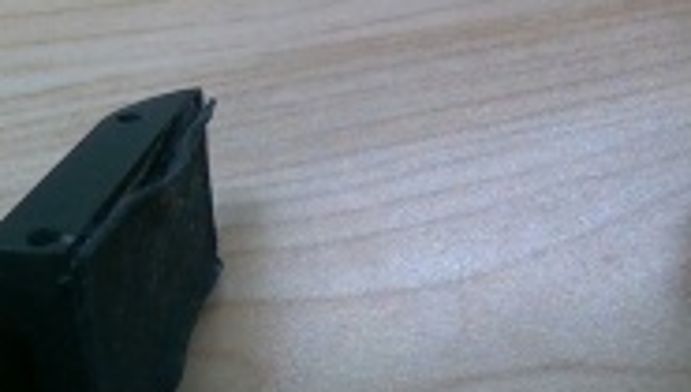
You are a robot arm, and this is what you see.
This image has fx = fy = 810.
- Point (334,375) is how far from point (57,341)?
(a) 83 mm
(b) 44 mm
(c) 24 mm
(d) 155 mm
- (b) 44 mm
- How far into the scene is point (521,162), counting from the camera?
(a) 28 mm
(b) 228 mm
(c) 113 mm
(d) 56 mm
- (c) 113 mm
- Which is closer: point (57,341), point (685,102)?
(a) point (57,341)
(b) point (685,102)
- (a) point (57,341)
- Can you tell if point (666,57) is more than 300 mm away from the camera?
(a) No
(b) Yes
- (a) No
- Find the depth of point (334,375).
(a) 104 mm
(b) 47 mm
- (a) 104 mm
- What is the distance between the camera and point (648,293)?
(a) 221 mm
(b) 469 mm
(c) 104 mm
- (c) 104 mm
- Q: distance between point (666,57) and point (685,102)?
- 8 mm
- How far is point (651,210) from where the picture was taken?
(a) 49 mm
(b) 108 mm
- (b) 108 mm
